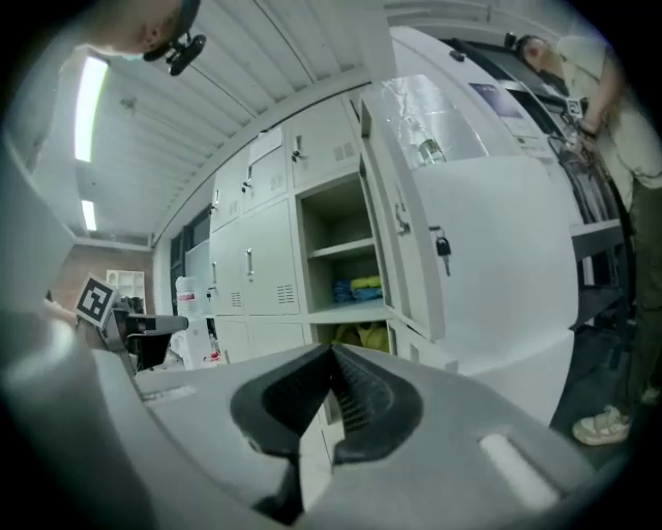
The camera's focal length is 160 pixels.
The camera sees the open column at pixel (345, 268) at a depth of 83.9 cm.
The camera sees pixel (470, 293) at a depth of 27.7 cm.
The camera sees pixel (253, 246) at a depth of 60.0 cm.
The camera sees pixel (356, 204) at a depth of 66.7 cm.
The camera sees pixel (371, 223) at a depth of 43.0 cm.
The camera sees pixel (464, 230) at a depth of 28.6 cm.
